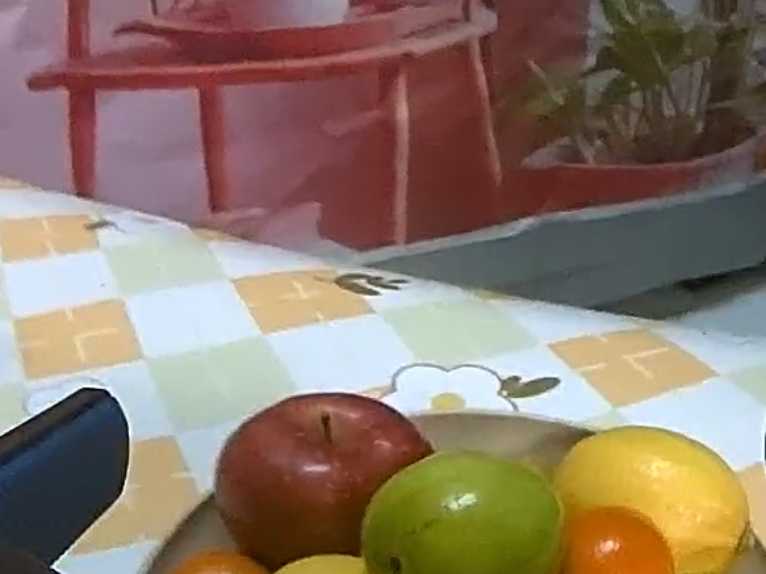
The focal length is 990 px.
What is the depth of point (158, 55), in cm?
88.2
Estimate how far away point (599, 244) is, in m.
1.192
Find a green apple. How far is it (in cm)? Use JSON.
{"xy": [464, 543], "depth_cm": 21.2}
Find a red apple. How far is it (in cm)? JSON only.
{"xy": [319, 474], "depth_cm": 27.1}
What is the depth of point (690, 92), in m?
1.150
